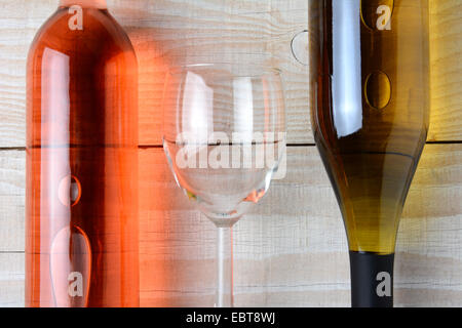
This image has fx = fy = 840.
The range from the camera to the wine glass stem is 578 millimeters.
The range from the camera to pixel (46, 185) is 574 millimeters.
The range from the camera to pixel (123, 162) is 590 millimeters.
